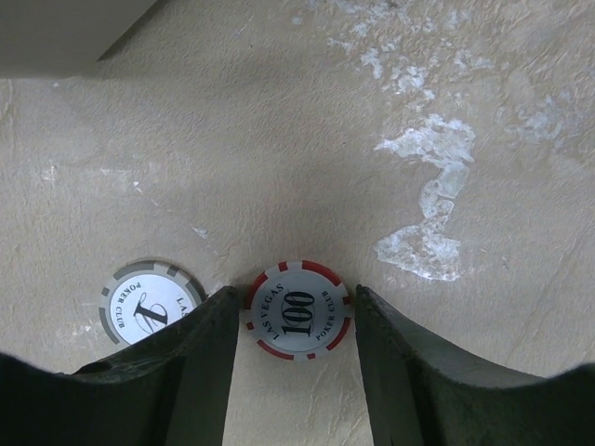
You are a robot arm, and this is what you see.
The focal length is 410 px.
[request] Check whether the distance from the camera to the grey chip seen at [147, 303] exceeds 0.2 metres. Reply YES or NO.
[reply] NO
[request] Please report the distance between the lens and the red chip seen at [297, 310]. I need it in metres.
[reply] Roughly 0.150 metres
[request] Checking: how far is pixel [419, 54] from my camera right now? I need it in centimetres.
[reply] Roughly 13.3 centimetres
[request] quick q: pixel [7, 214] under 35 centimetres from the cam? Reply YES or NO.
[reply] YES
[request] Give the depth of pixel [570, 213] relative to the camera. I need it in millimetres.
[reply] Roughly 144 millimetres
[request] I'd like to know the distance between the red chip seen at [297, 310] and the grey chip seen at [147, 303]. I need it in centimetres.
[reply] Roughly 5.6 centimetres
